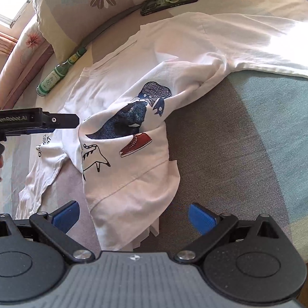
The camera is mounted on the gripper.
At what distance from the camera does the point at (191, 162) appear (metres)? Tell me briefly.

0.223 m, roughly.

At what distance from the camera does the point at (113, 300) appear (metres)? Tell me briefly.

Close to 0.034 m.

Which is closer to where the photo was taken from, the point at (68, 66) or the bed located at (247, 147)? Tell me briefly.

The bed located at (247, 147) is the nearer one.

